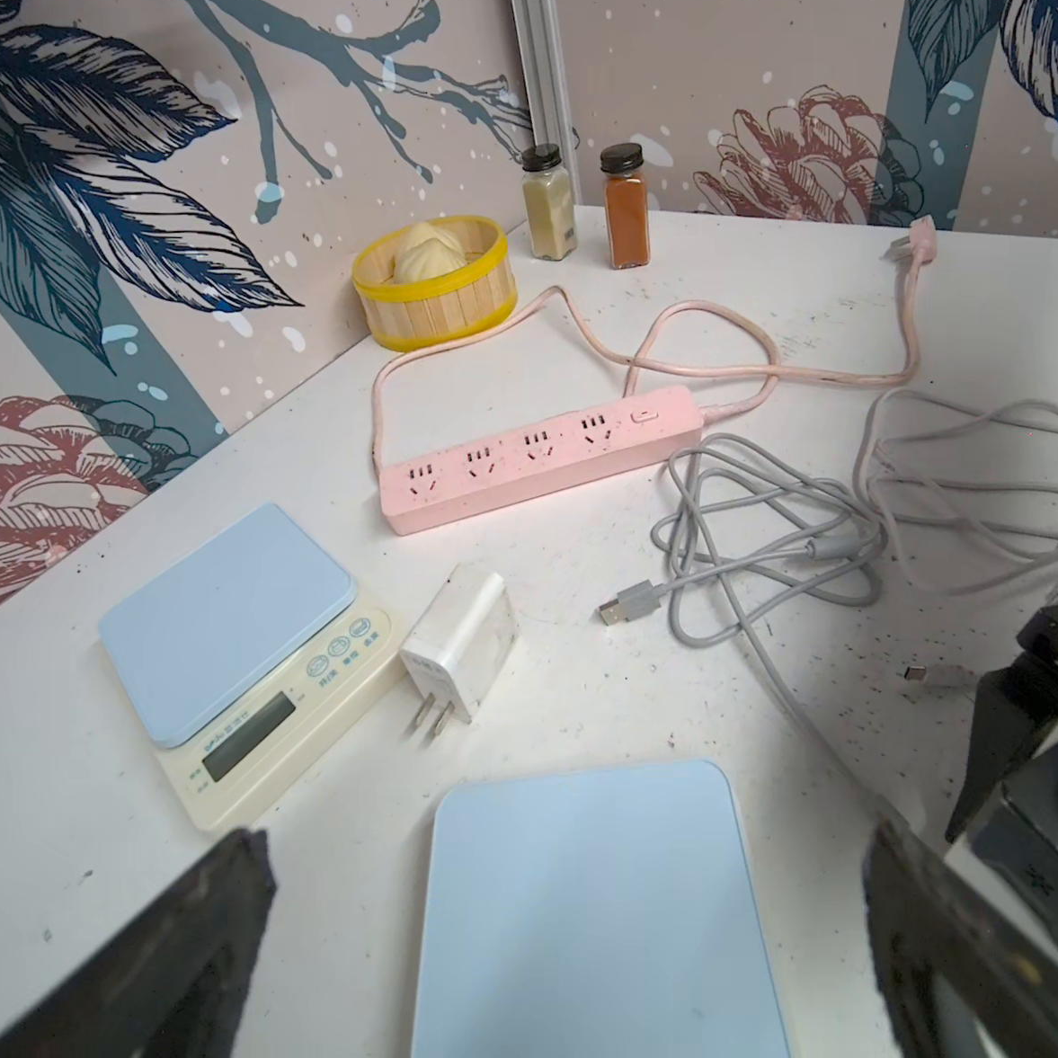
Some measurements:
**Question:** Which item needs a wide doorway for the arm to carry it through, the white charger adapter or the scale at [249, 647]?
**Answer:** The scale.

**Question:** Could a hand that only just wraps around the white charger adapter manage to wrap around the scale at [249, 647]?
**Answer:** No.

**Question:** Rotate this image 180 degrees: would the white charger adapter then appear higher than the pink power strip?
**Answer:** Yes.

**Question:** To put the scale at [249, 647] at the image centre by sliding the object itself, should it move left or right?
**Answer:** Right.

